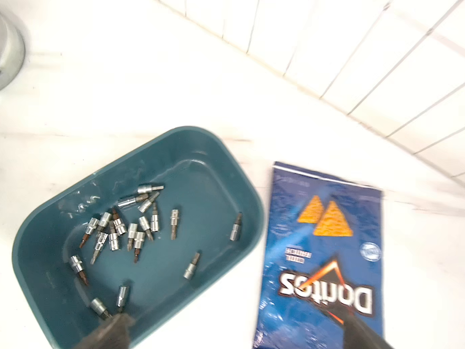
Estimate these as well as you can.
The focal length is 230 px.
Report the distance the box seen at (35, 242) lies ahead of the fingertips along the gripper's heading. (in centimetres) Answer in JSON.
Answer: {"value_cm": 12.8}
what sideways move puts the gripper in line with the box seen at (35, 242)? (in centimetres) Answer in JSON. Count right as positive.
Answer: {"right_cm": -21.1}
